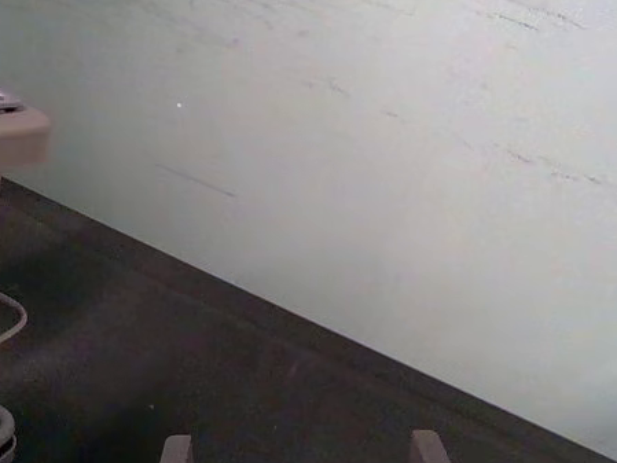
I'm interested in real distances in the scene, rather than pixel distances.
I'm wondering how far the spot at (583, 399) is from the spot at (340, 296).

About 338 mm

For this image, determine the depth of the spot at (224, 15).

About 677 mm

How far apart, point to point, are the spot at (129, 323) and the spot at (410, 106)?

About 444 mm

Which object has the greater depth, the spot at (583, 399) or the spot at (129, 323)?

The spot at (583, 399)

